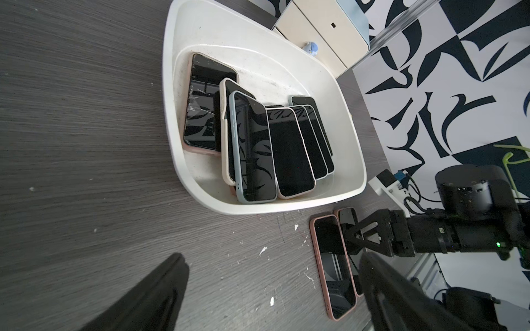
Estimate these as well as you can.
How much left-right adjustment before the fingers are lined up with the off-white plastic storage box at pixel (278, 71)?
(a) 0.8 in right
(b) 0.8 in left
(a) 0.8 in right
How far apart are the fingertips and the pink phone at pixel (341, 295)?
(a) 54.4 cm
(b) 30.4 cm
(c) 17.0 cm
(b) 30.4 cm
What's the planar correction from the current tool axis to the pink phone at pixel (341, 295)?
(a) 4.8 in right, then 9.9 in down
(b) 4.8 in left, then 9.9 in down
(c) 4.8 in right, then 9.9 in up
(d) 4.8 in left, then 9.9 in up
(a) 4.8 in right, then 9.9 in down
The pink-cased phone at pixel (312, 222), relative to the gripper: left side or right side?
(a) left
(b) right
(b) right
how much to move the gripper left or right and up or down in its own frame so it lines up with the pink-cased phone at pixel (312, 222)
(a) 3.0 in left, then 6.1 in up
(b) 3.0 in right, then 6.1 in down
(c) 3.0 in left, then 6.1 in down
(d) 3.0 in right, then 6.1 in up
(b) 3.0 in right, then 6.1 in down
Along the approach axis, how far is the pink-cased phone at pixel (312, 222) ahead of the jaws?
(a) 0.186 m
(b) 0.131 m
(a) 0.186 m
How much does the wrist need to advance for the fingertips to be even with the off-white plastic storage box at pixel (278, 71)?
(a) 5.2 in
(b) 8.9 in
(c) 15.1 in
(c) 15.1 in
